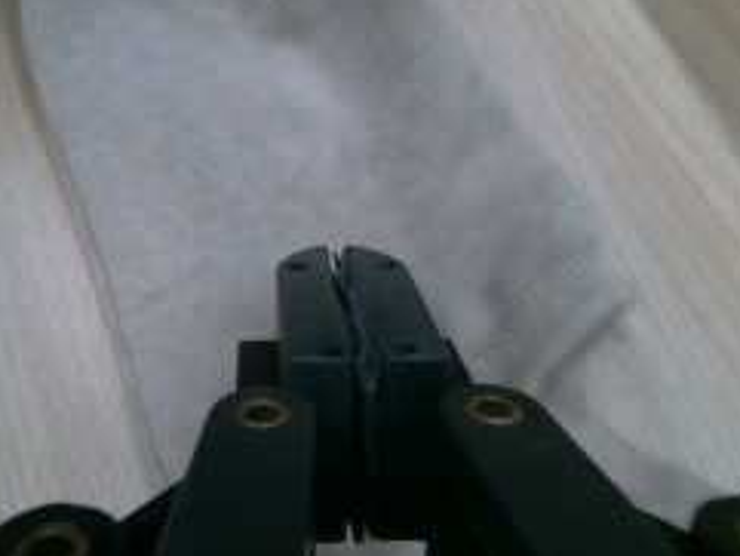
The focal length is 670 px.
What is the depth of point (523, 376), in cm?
12.1
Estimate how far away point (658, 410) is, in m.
0.118
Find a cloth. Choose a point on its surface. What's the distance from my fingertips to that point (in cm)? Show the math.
Where the fingertips would meet: pixel (331, 293), depth ≈ 11.2 cm
Cloth: pixel (280, 121), depth ≈ 13.8 cm
Forward = object depth - fingertip depth = 13.8 - 11.2 = 2.6 cm
Right of the fingertips ≈ -0.8 cm
Down from the fingertips ≈ -3.4 cm
Total distance = √(forward² + right² + down²) = √(2.6² + (-0.8)² + (-3.4)²) = 4.4 cm
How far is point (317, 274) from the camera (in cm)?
8.6
